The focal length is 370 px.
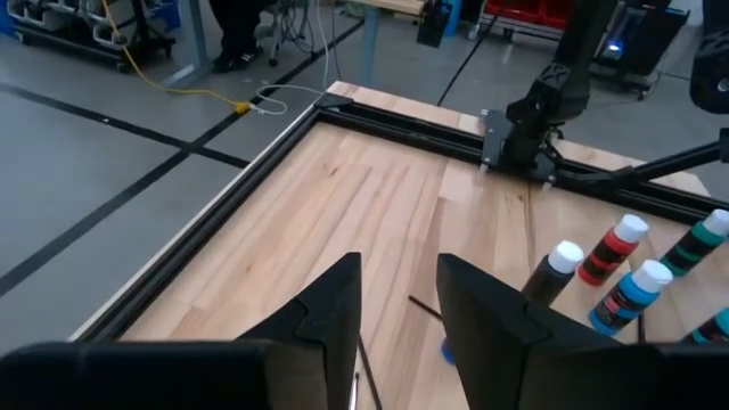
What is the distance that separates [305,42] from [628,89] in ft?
9.83

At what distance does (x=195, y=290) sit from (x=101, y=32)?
2726 millimetres

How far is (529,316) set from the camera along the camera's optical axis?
0.07m

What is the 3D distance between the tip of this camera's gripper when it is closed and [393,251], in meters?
0.36

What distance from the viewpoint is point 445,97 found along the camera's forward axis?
2.78 m

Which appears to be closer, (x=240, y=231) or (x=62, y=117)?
(x=240, y=231)

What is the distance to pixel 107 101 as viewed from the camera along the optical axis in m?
2.19

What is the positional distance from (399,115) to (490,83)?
2720mm

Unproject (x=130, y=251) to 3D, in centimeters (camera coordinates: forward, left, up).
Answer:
(142.2, 92.2, -16.6)

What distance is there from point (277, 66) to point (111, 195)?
166.0cm

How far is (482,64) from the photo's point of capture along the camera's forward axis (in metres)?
3.42

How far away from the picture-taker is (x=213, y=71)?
8.732ft

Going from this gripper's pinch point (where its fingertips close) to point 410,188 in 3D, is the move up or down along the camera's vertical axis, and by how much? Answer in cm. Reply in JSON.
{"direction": "up", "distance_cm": 5.0}

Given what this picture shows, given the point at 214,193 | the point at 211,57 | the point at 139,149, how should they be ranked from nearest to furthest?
1. the point at 214,193
2. the point at 139,149
3. the point at 211,57

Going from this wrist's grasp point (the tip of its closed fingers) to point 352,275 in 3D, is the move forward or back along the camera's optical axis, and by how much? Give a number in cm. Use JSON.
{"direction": "back", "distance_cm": 2.1}

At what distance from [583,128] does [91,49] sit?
3.44 metres

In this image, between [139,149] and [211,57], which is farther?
[211,57]

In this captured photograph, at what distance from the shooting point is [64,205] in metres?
1.55

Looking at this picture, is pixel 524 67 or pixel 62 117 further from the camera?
pixel 524 67

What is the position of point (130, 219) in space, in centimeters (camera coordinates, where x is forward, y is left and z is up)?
(153.9, 99.8, -4.6)

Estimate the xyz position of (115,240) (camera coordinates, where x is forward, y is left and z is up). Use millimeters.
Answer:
(1450, 1000, -129)

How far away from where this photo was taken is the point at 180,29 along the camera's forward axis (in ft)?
9.71

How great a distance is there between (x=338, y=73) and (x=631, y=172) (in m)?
2.63

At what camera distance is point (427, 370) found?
1.179ft

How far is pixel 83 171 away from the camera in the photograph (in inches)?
67.84

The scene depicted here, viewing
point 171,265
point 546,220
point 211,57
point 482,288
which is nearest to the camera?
point 482,288

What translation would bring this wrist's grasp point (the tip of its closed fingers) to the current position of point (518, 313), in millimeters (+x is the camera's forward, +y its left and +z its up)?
(-43, -17, 0)
